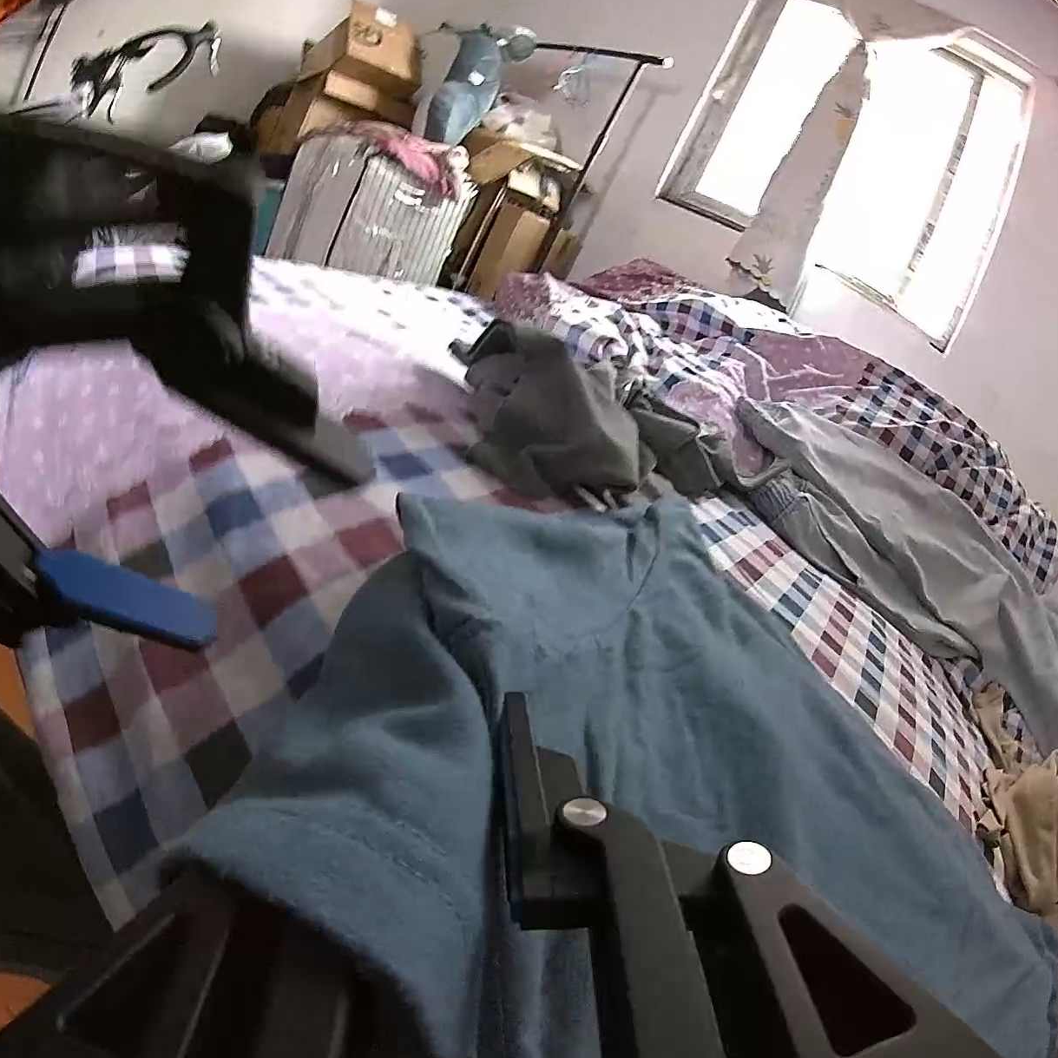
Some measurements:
The dark grey garment at (555, 420) is the target; the vertical direction the checked bed cover at (190, 663) needs to travel in the image is up.
Against the suitcase at (372, 203), in depth from the camera, the dark grey garment at (555, 420) is closer.
Taking the dark grey garment at (555, 420) as reference, the suitcase at (372, 203) appears on the left side in the photo.
